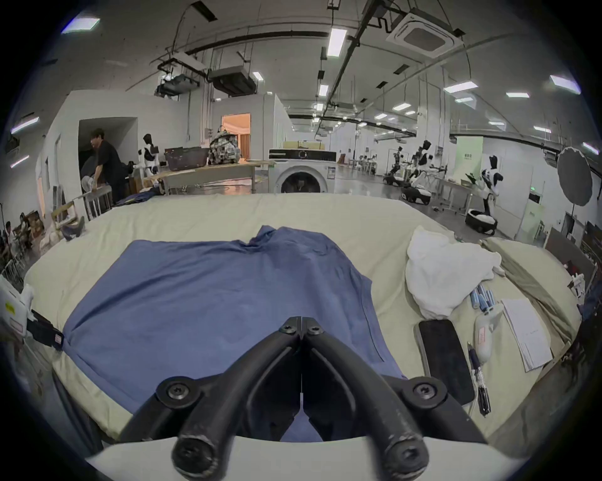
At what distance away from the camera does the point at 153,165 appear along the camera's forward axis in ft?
8.984

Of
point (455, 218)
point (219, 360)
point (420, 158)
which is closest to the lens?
point (219, 360)

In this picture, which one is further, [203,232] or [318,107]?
[318,107]

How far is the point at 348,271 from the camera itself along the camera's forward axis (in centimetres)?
35.3

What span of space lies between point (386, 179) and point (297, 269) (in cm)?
683.5

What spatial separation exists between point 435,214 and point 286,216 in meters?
3.719

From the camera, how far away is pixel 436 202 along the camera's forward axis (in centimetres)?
394.0

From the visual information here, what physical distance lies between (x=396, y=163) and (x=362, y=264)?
6809 mm

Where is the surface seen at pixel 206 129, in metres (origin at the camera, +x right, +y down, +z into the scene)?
(-3.318, -3.908, 4.924)

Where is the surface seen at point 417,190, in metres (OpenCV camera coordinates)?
(2.665, -1.142, 3.405)

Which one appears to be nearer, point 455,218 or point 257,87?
point 455,218

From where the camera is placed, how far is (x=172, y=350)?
0.186m

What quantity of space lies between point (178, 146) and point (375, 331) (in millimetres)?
6811

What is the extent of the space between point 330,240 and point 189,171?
107.8 cm

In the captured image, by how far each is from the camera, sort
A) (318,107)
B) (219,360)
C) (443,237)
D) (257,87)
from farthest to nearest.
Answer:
(318,107)
(257,87)
(443,237)
(219,360)

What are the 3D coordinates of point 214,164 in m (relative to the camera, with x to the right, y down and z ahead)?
(-0.712, -0.631, 1.276)

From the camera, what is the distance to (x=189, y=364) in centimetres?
17.4

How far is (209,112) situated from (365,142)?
615.5 cm

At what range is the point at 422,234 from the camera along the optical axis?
0.522 metres

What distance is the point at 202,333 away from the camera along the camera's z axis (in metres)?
0.224

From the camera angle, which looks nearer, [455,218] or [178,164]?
[178,164]

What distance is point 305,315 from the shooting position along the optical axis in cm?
26.8

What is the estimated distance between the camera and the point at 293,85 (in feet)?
18.282
